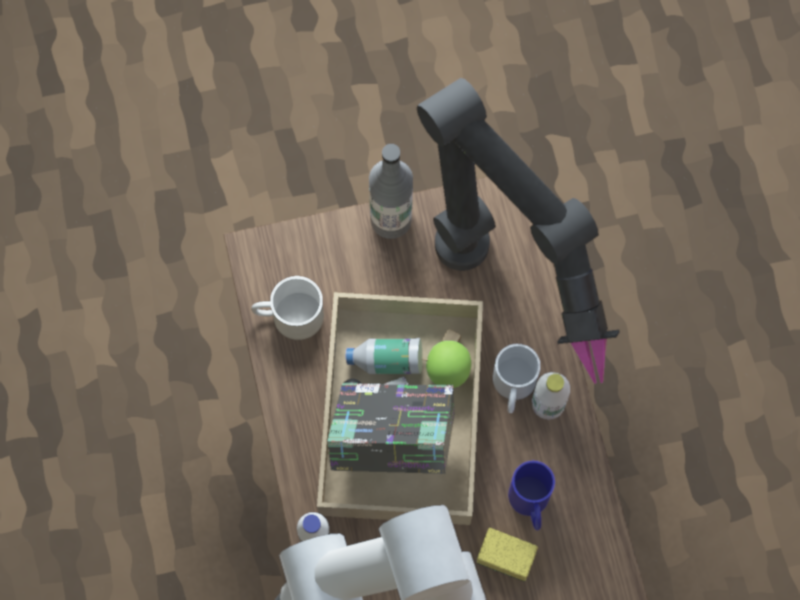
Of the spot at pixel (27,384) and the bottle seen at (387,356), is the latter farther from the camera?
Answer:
No
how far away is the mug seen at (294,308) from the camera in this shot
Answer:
Looks like 3.05 m.
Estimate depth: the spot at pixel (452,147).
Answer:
2.71 m, roughly.
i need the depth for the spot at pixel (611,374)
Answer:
Its depth is about 3.70 m.
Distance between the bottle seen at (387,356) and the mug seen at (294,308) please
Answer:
Around 0.21 m.
